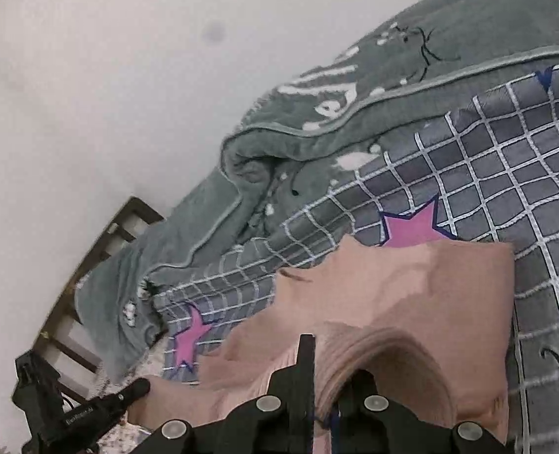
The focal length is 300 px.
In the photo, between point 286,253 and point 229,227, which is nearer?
point 286,253

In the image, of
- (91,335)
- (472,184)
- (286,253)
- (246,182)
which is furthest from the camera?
(91,335)

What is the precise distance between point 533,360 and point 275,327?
0.31 m

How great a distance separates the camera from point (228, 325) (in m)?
0.50

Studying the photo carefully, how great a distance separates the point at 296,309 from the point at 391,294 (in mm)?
145

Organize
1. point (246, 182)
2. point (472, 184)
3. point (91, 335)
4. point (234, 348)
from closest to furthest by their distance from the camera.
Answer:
point (472, 184) → point (234, 348) → point (246, 182) → point (91, 335)

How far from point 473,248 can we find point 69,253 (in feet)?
4.17

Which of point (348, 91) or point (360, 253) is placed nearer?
point (360, 253)

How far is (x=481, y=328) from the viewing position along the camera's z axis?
0.17 metres

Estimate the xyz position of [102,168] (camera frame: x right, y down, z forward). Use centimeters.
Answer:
(-79.4, -28.3, 118.0)

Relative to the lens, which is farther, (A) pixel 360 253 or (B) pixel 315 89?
(B) pixel 315 89

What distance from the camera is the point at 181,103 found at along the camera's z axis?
2.917 ft

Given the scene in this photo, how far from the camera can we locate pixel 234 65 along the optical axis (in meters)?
0.76

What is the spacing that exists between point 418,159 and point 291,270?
0.22 metres

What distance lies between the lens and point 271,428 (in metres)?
0.07

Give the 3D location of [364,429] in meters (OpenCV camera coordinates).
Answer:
(0.021, 0.053, 0.064)

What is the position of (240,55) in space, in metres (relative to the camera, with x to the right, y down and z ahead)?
(-0.121, -0.468, 0.733)

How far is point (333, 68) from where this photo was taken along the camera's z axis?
1.559 ft

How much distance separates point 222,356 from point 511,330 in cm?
37.6

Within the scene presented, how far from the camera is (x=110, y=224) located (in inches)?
44.63

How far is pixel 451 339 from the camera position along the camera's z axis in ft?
0.57

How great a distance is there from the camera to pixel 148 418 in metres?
0.27
